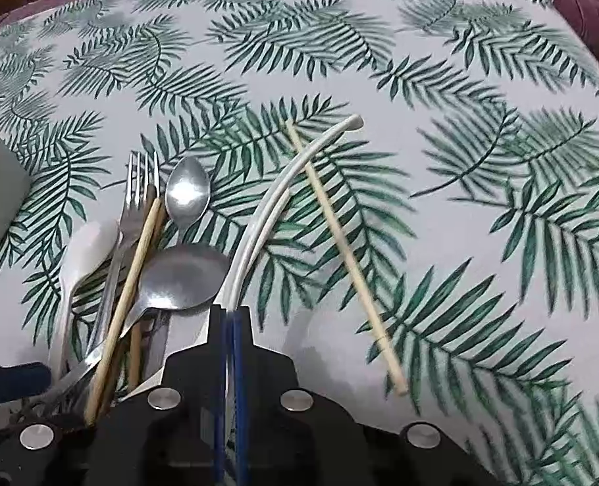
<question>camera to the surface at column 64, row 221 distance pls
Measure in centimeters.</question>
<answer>about 25 centimeters</answer>
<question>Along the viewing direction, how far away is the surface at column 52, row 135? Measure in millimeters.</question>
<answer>about 323 millimeters</answer>
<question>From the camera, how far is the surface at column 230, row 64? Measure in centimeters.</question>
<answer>about 34 centimeters</answer>
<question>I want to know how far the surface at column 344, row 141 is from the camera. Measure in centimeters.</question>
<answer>about 26 centimeters</answer>
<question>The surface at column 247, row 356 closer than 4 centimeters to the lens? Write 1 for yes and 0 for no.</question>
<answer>0</answer>
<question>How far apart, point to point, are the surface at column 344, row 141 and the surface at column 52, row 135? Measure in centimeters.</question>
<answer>about 27 centimeters</answer>
